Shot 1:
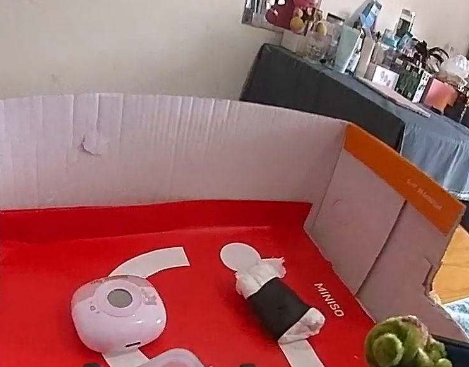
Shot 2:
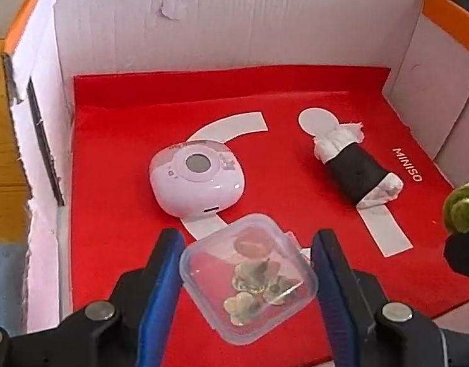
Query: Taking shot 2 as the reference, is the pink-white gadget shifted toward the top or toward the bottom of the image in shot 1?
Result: Toward the bottom.
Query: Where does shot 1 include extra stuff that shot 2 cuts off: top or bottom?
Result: Top.
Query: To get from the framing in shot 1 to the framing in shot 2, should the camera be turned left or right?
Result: Left.
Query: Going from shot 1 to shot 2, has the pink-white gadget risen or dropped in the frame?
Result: Risen.
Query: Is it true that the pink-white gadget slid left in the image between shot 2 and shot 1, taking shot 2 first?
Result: Yes.
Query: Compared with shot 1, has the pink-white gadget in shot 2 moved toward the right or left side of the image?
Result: Right.
